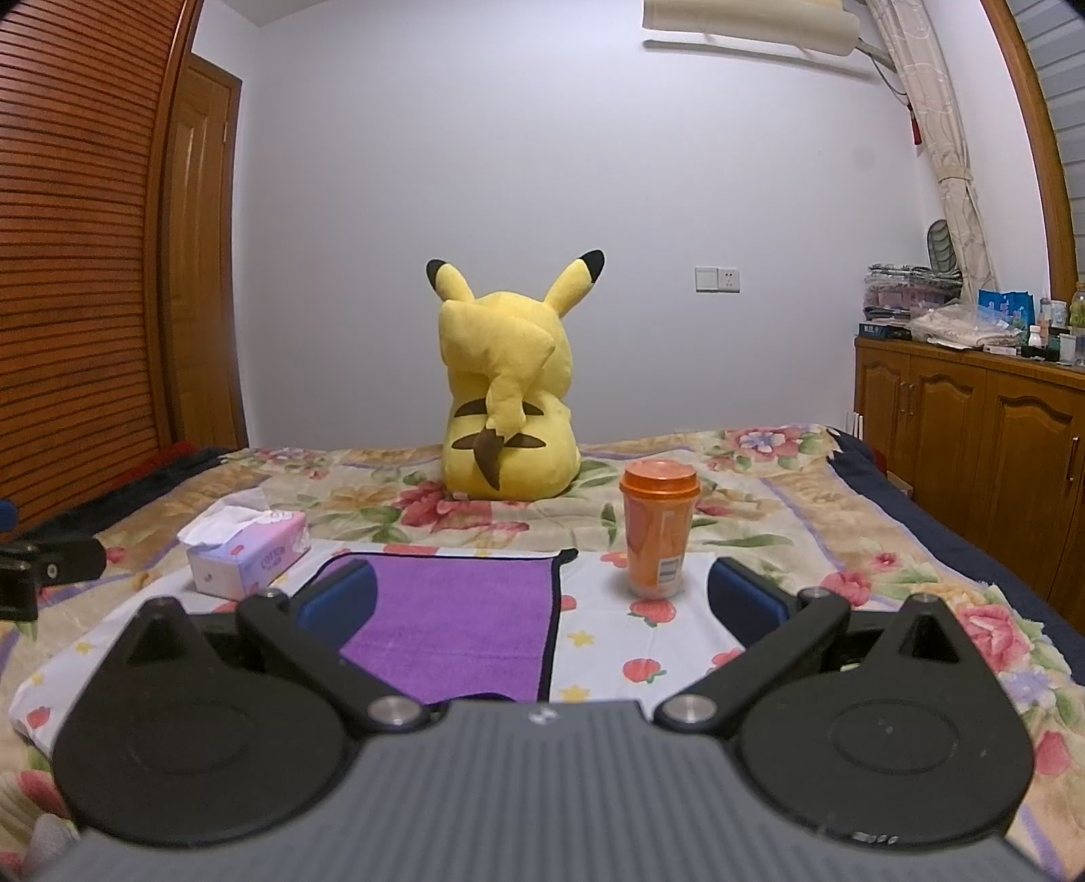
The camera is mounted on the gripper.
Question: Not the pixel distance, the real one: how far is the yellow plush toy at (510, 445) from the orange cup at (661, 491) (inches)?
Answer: 15.5

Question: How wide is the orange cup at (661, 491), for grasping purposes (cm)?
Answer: 6.6

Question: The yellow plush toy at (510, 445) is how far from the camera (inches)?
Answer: 32.5

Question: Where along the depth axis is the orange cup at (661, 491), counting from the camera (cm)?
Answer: 47.5

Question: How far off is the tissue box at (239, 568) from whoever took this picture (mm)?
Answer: 475

